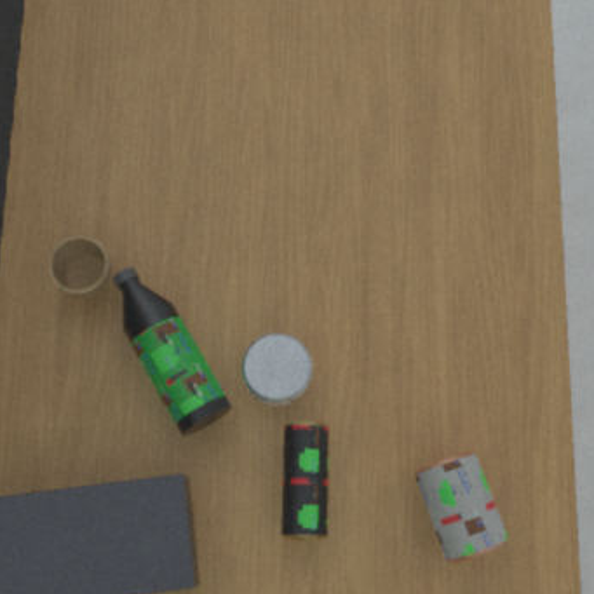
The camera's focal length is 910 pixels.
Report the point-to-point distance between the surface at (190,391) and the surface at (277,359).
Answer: ~11.4cm.
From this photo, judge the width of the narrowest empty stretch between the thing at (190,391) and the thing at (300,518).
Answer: ~6.5cm.
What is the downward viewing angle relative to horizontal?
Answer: ~75°.
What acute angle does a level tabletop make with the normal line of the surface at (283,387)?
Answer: ~89°.
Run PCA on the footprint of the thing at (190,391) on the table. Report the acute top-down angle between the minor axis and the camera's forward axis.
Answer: ~59°.
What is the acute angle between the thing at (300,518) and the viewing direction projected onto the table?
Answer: ~3°.
